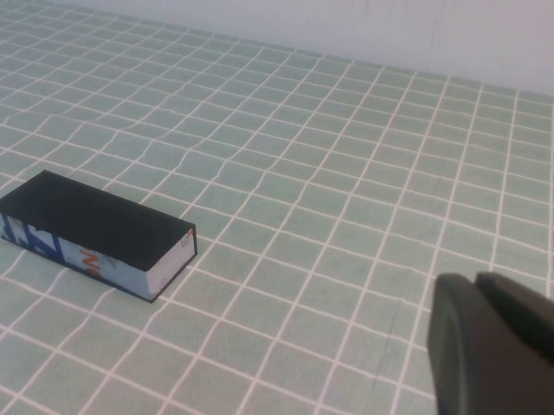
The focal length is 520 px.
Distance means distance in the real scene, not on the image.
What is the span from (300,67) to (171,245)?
1.534 ft

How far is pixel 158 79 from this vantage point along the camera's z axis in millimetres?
760

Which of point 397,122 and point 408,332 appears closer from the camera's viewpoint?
point 408,332

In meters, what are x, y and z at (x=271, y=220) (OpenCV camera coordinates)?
(0.002, 0.007, 0.515)

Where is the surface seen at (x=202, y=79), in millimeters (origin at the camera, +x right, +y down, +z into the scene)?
(-97, -195, 763)

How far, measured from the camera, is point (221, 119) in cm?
67.2

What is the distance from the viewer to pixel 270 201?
0.54 meters

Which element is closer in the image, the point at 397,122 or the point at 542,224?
the point at 542,224

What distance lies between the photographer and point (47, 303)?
42.5 centimetres

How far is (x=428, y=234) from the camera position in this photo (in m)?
0.50

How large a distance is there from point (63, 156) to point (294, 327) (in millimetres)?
349

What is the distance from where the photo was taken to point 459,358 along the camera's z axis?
94 mm

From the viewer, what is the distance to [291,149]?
620 millimetres

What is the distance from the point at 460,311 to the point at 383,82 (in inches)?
28.11

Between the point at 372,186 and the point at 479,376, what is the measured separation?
498 mm

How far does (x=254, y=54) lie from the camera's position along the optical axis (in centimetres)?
84.2

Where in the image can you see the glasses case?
(91, 228)

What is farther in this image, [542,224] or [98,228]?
[542,224]
